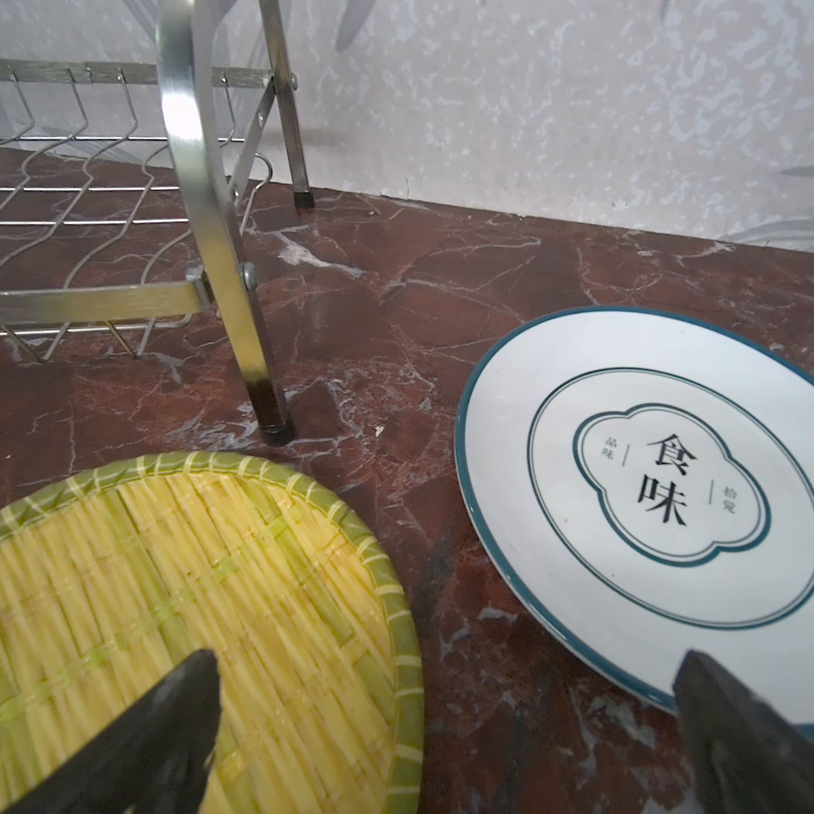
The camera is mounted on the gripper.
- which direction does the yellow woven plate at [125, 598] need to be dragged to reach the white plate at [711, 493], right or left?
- right
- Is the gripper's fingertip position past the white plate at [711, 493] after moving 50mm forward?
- nope
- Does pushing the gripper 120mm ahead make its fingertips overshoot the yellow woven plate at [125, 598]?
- yep
